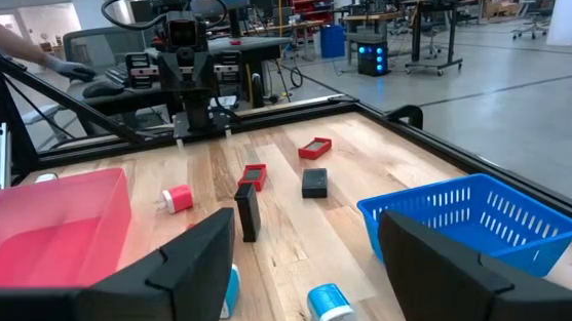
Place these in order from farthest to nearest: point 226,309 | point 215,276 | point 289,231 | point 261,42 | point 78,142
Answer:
point 261,42
point 78,142
point 289,231
point 226,309
point 215,276

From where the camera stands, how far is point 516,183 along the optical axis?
0.426 metres

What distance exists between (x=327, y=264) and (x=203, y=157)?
1.269ft

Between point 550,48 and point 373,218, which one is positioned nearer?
point 373,218

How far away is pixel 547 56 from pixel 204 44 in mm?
6041

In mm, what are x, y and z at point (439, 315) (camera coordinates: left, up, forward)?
(-34, -34, 74)

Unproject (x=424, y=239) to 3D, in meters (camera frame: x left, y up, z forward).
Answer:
(-0.034, -0.019, 0.082)

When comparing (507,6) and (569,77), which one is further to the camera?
(507,6)

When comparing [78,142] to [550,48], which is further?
[550,48]

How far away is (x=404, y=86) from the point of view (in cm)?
431.8

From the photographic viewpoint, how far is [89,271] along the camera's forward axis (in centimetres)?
29.6

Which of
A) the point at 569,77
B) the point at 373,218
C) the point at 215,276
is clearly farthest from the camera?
the point at 569,77

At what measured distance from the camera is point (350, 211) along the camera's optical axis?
0.440 metres

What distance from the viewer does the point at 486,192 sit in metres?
0.367

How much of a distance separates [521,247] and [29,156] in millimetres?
825

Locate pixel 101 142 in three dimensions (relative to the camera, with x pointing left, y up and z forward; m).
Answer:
(0.426, 0.043, 0.758)

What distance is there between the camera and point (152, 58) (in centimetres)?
56.4

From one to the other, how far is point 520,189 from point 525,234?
0.112m

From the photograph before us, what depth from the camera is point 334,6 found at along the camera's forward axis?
16.953 ft

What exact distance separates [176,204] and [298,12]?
526.6 cm

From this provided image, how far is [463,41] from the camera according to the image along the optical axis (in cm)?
560.8

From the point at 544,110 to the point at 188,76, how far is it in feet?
12.151

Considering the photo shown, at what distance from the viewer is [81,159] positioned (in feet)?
2.301
